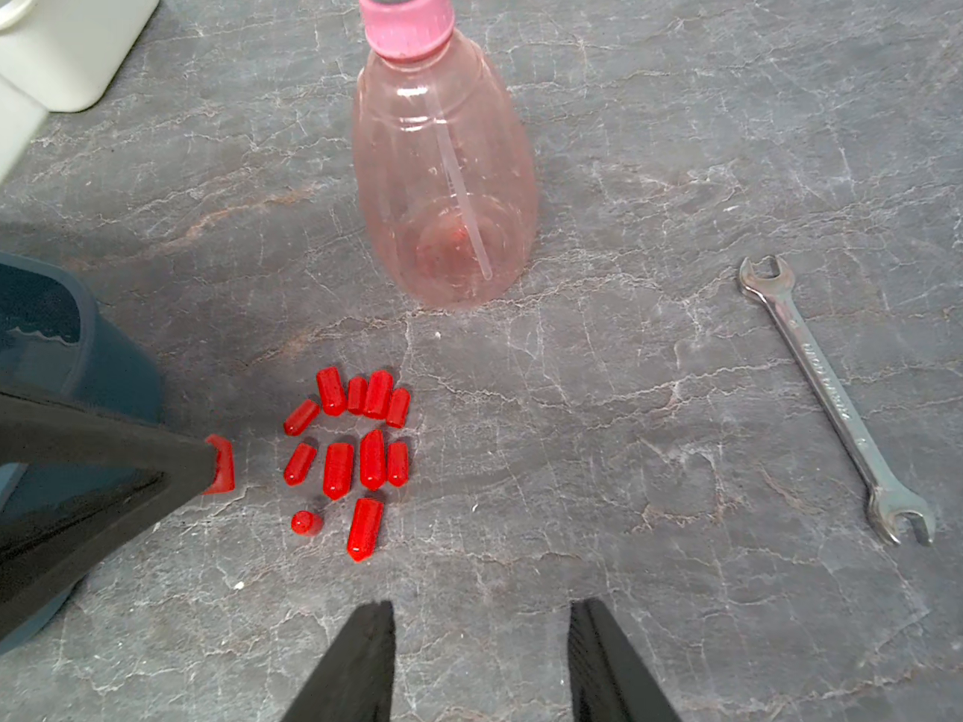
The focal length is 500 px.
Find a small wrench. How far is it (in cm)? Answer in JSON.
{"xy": [895, 505], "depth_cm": 20.5}
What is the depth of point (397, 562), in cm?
22.1
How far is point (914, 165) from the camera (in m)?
0.281
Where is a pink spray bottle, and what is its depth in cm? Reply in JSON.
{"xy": [438, 132], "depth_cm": 19.0}
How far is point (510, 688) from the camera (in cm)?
19.7
